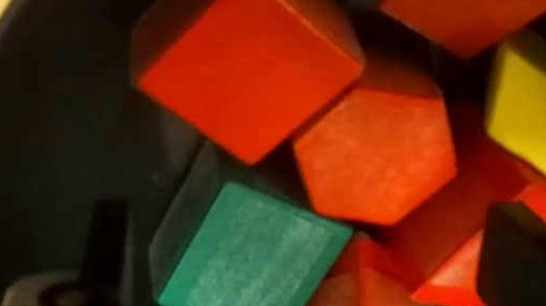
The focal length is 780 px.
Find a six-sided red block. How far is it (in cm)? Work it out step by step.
Location: (379, 154)
Edge pixels: (323, 214), (437, 86)
Apparent size = sqrt((437 - 323)^2 + (214 - 86)^2) = 171 px
Real size: about 4.0 cm
Depth = focal length * real size / apparent size = 780 * 4.0 / 171 = 18.2 cm
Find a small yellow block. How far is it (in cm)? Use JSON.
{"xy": [538, 106], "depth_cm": 17.8}
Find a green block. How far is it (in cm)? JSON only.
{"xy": [252, 262], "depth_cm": 19.4}
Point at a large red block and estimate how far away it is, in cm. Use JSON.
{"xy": [250, 65], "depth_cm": 16.6}
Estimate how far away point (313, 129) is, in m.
0.177
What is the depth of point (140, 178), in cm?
21.2
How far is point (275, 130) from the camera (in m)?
0.176
